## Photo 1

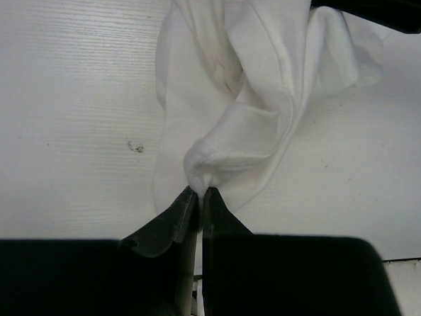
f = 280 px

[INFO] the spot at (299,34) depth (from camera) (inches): 6.6
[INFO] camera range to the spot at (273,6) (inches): 6.5
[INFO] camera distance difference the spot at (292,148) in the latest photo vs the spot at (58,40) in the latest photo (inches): 2.2
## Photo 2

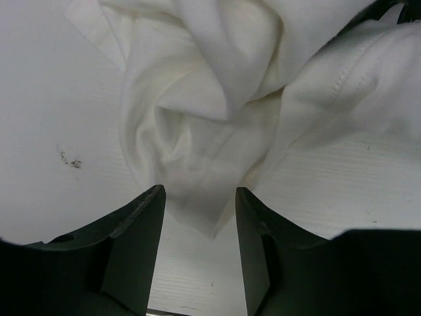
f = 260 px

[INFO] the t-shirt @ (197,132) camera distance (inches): 6.2
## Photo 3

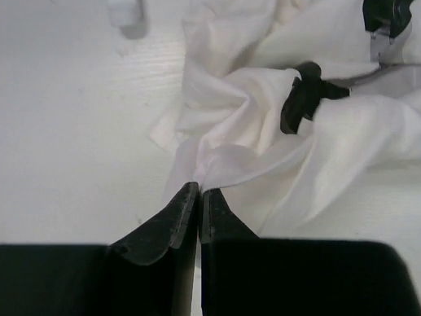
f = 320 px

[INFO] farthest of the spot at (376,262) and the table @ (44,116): table @ (44,116)
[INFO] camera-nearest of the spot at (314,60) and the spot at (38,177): spot at (314,60)
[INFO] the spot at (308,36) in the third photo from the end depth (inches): 6.9
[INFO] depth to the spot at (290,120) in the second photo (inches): 5.0
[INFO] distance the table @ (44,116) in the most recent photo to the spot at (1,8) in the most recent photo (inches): 5.2
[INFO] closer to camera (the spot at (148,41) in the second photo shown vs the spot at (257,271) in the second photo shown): spot at (257,271) in the second photo shown
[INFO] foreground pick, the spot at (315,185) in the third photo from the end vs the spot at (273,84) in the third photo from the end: spot at (273,84) in the third photo from the end
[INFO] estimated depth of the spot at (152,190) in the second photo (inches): 5.3
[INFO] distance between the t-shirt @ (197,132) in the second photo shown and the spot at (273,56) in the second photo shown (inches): 2.5
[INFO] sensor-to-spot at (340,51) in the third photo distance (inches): 10.9
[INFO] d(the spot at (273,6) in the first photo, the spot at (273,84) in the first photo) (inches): 1.8
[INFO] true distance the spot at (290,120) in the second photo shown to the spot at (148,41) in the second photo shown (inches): 3.4
